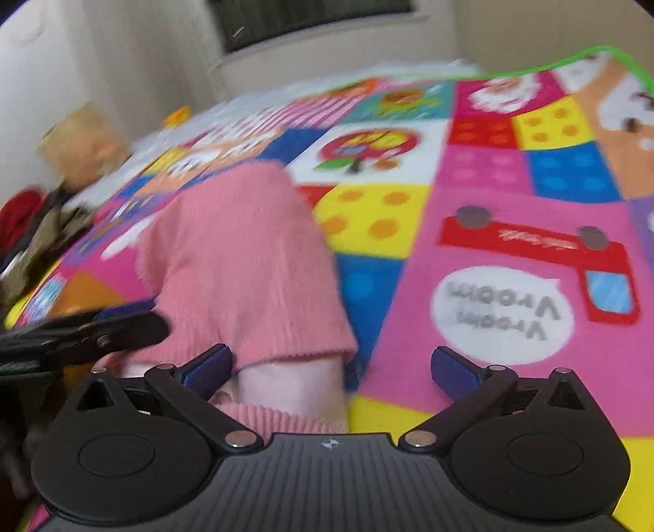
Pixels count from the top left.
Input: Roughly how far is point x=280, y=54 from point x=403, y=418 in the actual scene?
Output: The distance is about 2.175 m.
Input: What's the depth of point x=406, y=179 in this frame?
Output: I'd estimate 0.275 m.
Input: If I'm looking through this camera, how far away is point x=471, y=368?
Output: It's about 0.096 m away.
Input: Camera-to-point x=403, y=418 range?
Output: Roughly 0.134 m.
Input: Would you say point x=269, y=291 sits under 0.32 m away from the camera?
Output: yes
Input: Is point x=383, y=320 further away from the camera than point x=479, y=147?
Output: no
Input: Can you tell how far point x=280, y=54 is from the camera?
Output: I'd say 1.603 m.
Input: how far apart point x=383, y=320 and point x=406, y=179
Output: Around 0.160 m, point to point.
